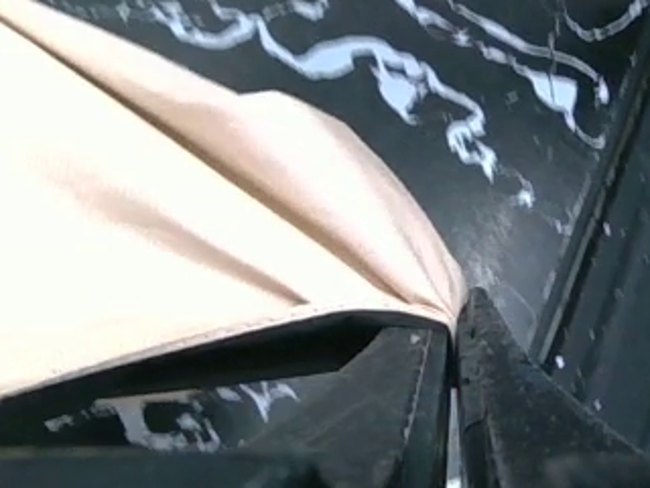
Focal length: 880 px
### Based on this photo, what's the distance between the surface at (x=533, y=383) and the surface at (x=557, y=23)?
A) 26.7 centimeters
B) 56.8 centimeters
A)

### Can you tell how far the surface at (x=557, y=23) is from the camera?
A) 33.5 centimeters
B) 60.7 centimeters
A)

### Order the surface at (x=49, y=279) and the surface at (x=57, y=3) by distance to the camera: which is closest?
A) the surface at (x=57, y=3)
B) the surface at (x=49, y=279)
B)

